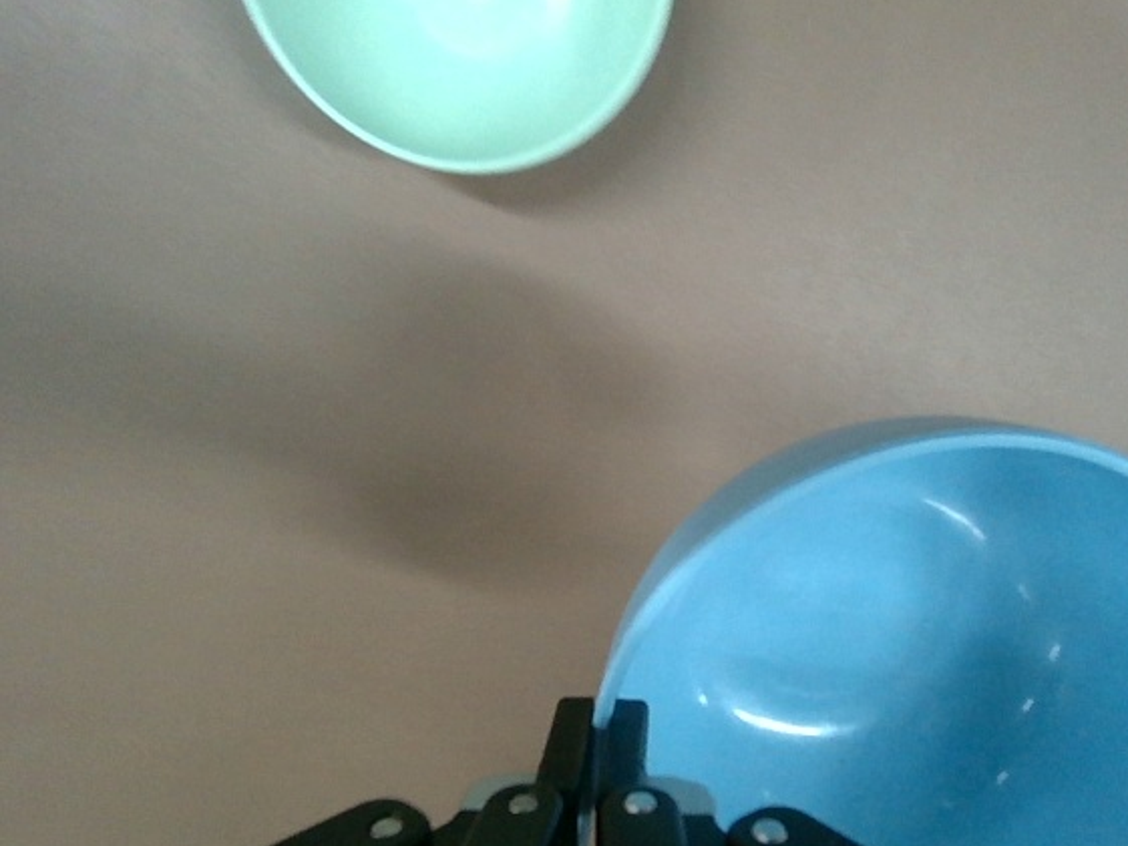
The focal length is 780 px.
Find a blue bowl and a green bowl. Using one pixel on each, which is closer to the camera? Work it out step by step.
Blue bowl: pixel (958, 640), depth ≈ 19.7 cm
Green bowl: pixel (457, 79), depth ≈ 28.6 cm
Depths: 19.7 < 28.6
Answer: blue bowl
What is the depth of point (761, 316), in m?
0.342
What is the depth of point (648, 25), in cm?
25.2
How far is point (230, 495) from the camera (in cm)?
33.3
